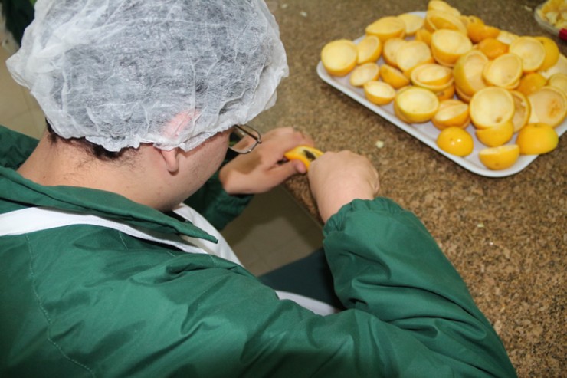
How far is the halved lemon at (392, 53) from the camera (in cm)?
94.8
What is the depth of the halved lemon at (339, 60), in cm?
97.0
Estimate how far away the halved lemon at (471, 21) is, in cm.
98.2
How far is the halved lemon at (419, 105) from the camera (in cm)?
86.4
